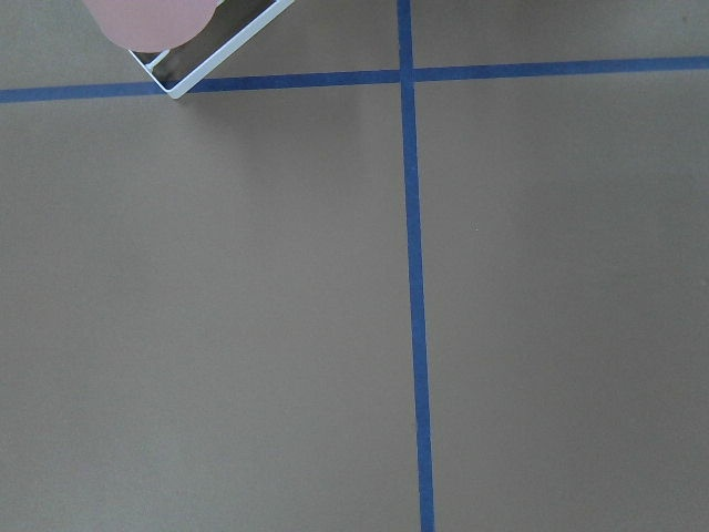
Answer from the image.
(1) Pixel (659, 121) is how far from the camera?
Solution: 37.1 cm.
(2) What's the straight distance from pixel (504, 430) over to pixel (659, 121)?
Solution: 25.0 cm.
(3) How far off is pixel (293, 397) from pixel (252, 328)?
Solution: 5.8 cm.
